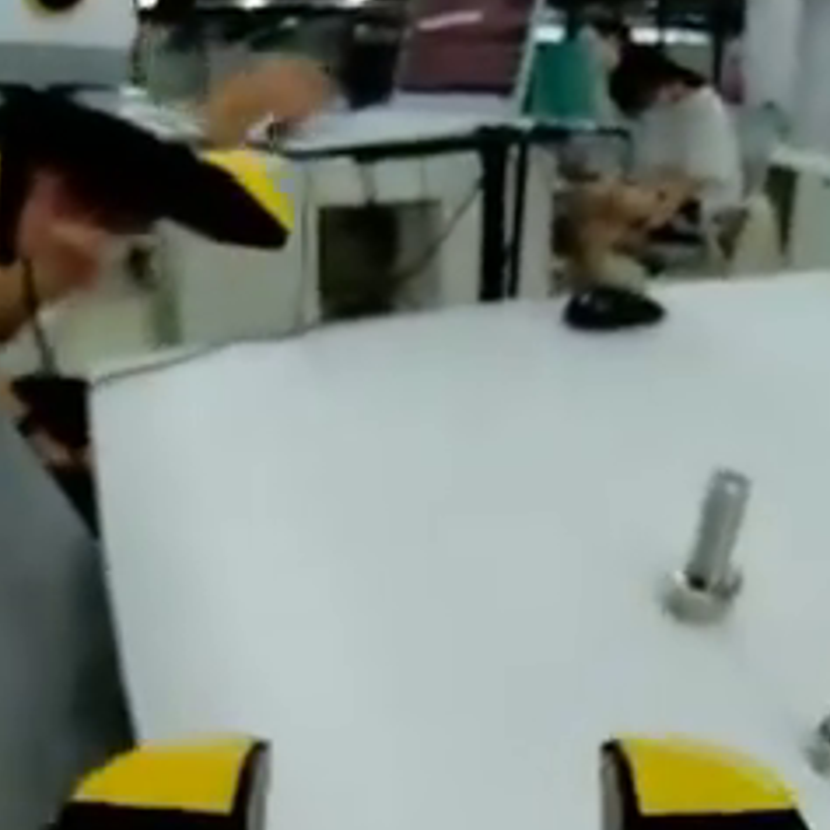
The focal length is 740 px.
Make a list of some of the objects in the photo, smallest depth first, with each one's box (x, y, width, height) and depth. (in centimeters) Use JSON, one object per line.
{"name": "metal bolt", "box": [665, 469, 84, 154], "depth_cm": 30.8}
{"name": "black computer mouse", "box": [564, 284, 101, 49], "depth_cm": 65.8}
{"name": "gray mesh chair", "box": [725, 179, 59, 98], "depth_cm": 257.7}

